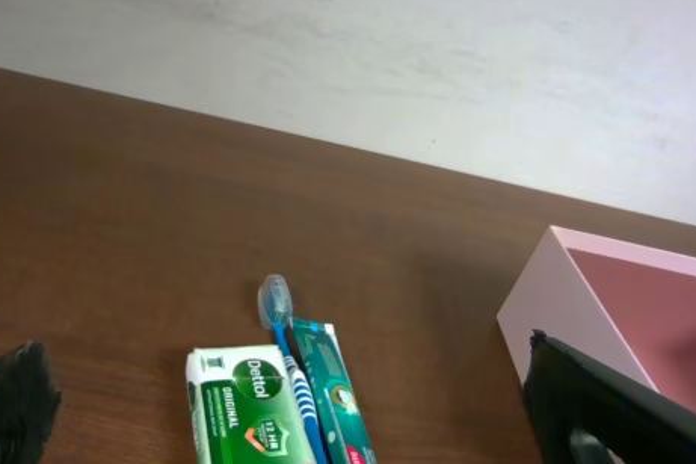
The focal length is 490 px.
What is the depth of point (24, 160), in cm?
45.3
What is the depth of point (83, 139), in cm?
50.8
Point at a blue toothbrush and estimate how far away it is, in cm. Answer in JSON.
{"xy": [274, 290], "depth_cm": 33.8}
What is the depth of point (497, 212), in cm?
56.2
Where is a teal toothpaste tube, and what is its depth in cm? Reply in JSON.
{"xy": [341, 420], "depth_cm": 26.6}
